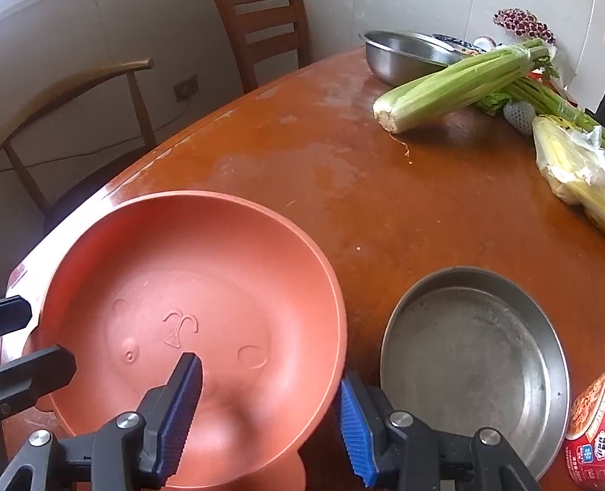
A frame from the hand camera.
foreground pick, the shallow steel pan near (473, 361) vs the slatted wooden chair near (265, 26)	The shallow steel pan
true distance the shallow steel pan near (473, 361) to the slatted wooden chair near (265, 26)	42.5 inches
nearer the camera, point (504, 182) or the glossy brown tabletop near (372, 208)	The glossy brown tabletop near (372, 208)
